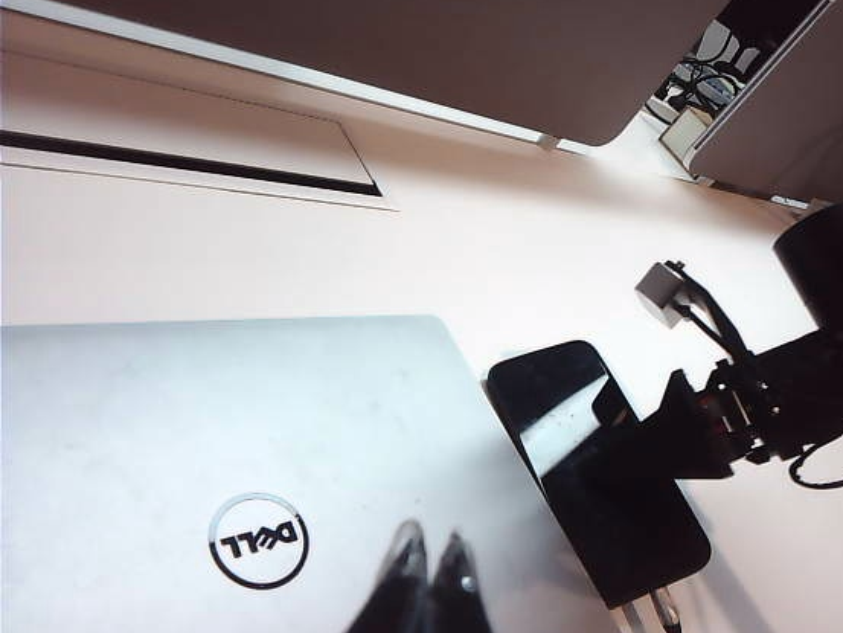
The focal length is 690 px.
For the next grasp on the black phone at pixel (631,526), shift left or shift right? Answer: right
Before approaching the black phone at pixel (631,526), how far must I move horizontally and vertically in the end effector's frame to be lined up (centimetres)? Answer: right: 9 / down: 25
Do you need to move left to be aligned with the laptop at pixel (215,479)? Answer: Yes.
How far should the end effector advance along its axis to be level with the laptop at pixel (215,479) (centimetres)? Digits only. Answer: 14
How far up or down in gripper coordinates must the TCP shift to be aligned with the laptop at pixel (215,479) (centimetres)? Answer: down: 13
